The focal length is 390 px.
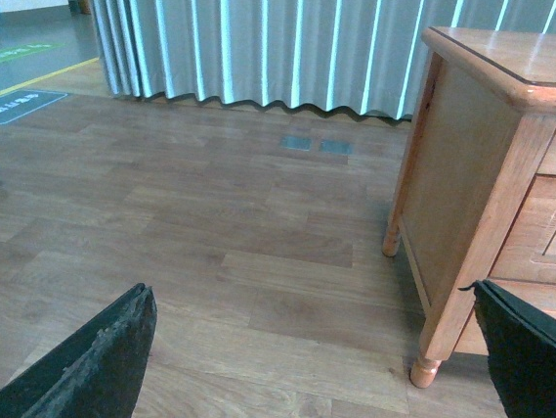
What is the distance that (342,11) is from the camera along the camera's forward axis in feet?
5.336

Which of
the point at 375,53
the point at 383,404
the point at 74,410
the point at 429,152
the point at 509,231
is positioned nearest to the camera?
the point at 74,410

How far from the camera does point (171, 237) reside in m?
1.002

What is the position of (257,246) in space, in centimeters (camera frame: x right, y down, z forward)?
(-5.2, 9.4, 98.9)

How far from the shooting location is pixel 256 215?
1.106m

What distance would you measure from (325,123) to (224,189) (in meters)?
0.742

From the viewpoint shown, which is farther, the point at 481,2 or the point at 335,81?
the point at 335,81

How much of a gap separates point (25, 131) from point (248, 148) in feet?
2.944

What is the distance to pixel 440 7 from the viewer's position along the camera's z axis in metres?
1.527

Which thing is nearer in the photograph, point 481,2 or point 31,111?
point 481,2

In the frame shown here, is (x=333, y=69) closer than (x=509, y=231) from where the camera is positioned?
No

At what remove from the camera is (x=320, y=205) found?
46.19 inches

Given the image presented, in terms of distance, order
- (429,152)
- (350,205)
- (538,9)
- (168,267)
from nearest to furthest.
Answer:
(429,152), (168,267), (350,205), (538,9)

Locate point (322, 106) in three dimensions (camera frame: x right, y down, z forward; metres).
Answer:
(0.210, -0.479, 1.842)

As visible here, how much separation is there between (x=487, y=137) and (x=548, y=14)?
133.0 centimetres

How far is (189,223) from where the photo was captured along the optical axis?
1.056 metres

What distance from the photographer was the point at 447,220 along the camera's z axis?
0.591 meters

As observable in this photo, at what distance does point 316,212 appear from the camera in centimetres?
113.9

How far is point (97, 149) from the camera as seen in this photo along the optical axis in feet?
4.685

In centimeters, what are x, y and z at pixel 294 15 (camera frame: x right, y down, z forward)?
(6.9, -81.0, 165.1)

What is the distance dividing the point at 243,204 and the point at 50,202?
21.99 inches

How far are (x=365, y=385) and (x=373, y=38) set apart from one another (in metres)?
1.425

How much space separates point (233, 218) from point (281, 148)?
0.528 meters
